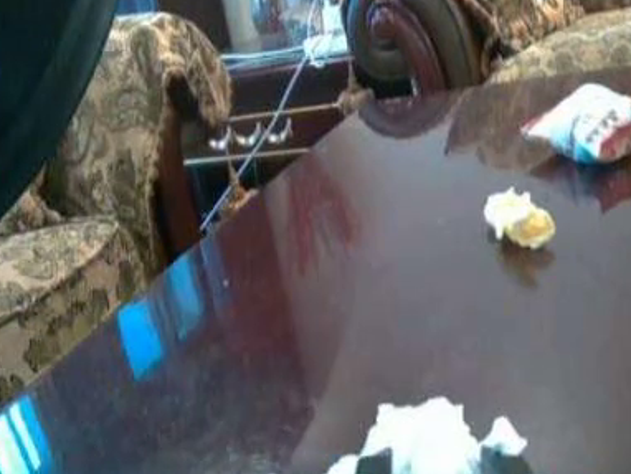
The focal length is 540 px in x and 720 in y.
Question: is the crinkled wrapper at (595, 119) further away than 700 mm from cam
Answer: no

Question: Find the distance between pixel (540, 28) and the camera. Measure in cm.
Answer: Looks like 129.1 cm.

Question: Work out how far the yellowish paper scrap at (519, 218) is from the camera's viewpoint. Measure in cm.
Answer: Maybe 35.4 cm.

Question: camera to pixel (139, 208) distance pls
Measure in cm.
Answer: About 101.0 cm.

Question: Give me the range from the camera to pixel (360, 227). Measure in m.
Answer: It's roughly 0.455 m from the lens.

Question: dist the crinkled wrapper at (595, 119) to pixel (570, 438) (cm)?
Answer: Around 31.5 cm.

